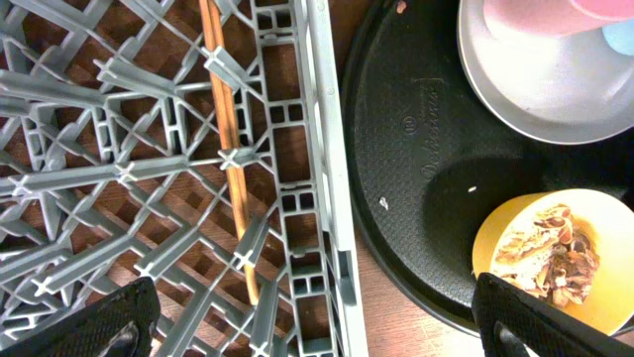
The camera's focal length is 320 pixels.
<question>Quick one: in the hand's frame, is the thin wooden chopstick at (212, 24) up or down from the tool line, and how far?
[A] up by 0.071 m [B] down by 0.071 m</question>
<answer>[A]</answer>
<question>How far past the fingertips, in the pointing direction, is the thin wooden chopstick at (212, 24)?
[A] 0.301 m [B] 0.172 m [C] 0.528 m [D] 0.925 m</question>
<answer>[B]</answer>
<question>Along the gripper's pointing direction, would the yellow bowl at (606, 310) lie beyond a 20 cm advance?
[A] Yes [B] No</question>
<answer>[B]</answer>
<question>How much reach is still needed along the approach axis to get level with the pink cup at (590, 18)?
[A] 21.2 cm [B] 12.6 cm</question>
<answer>[B]</answer>
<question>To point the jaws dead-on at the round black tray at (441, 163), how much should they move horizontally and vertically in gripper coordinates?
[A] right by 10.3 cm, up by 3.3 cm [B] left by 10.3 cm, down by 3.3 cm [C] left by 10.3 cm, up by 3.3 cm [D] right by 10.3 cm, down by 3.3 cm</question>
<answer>[D]</answer>
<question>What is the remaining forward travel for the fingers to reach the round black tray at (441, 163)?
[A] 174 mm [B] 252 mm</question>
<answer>[A]</answer>
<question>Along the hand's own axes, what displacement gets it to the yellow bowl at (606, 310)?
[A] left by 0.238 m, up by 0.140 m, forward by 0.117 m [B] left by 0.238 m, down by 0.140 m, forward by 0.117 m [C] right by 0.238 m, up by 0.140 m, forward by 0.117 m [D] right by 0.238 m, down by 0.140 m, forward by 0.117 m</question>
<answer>[D]</answer>
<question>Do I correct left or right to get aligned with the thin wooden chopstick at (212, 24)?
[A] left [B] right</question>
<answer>[A]</answer>
